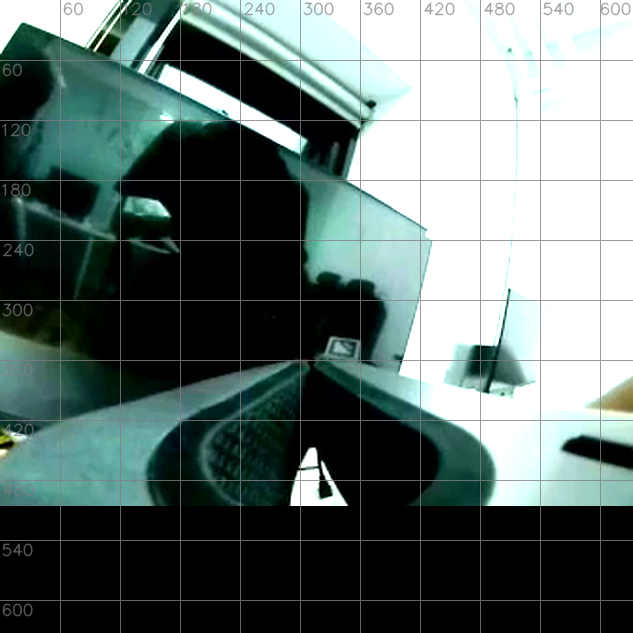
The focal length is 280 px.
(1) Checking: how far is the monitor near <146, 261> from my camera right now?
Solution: About 9.3 inches from the camera.
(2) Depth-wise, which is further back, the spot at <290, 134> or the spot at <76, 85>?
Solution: the spot at <290, 134>
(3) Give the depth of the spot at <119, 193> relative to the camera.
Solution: Around 8.6 inches.
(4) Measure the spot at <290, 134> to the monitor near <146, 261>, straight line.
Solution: Around 39.2 inches, point to point.
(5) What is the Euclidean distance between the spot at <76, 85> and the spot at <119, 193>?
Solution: Around 4.3 inches, point to point.
